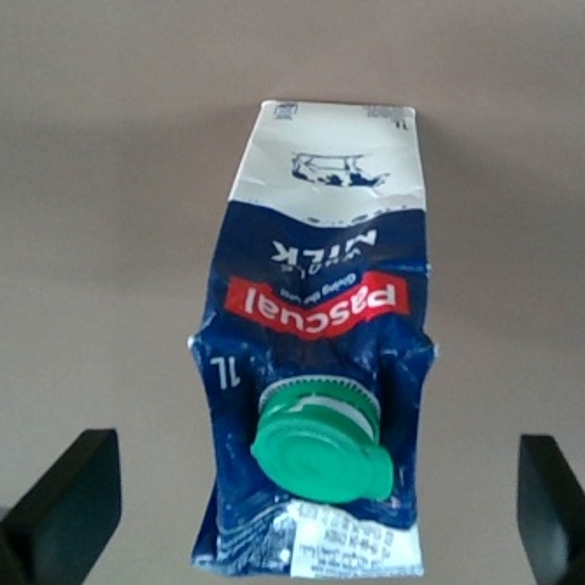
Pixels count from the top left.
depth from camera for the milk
about 6.9 in
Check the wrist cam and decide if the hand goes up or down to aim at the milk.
up
